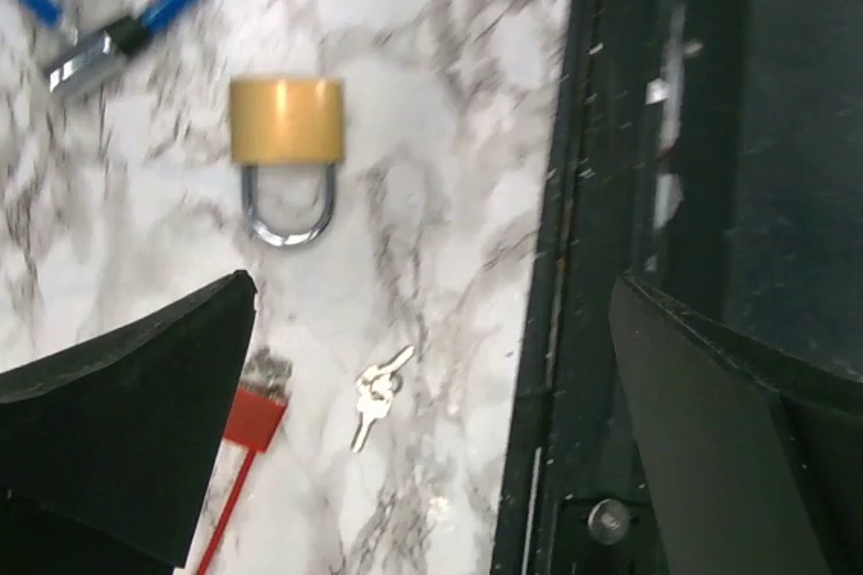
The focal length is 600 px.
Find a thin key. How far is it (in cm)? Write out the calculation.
Position in the image: (372, 406)
Endpoints: (363, 446), (376, 394)
Size in pixels = √((376 − 363)² + (446 − 394)²) = 54 px
Physical size ≈ 3.3 cm
Depth = focal length × physical size ÷ size in pixels = 600 × 3.3 ÷ 54 = 36.7 cm
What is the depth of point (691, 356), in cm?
9.9
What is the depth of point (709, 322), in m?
0.108
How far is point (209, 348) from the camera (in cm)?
12.4
